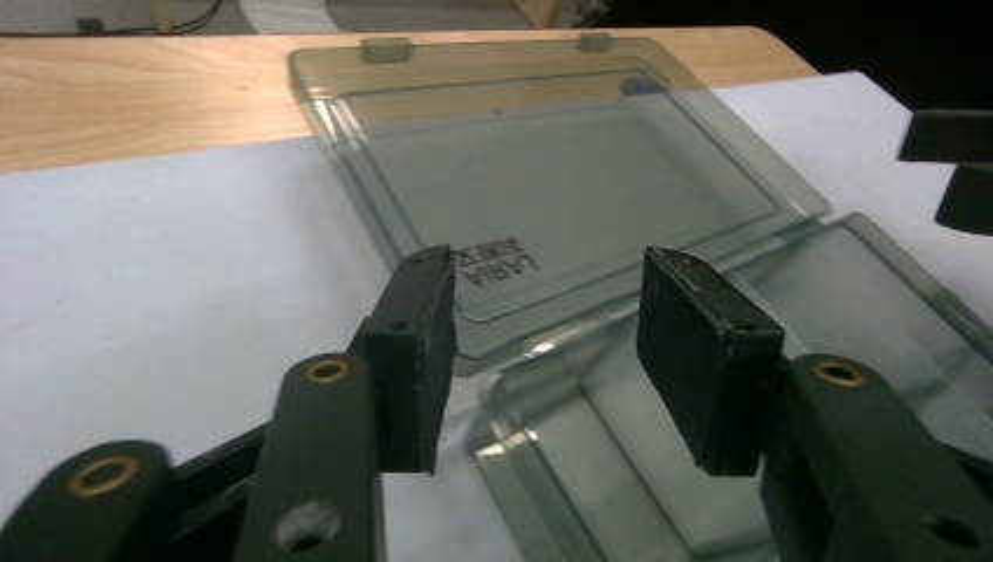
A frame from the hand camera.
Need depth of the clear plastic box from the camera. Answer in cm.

23.8 centimetres

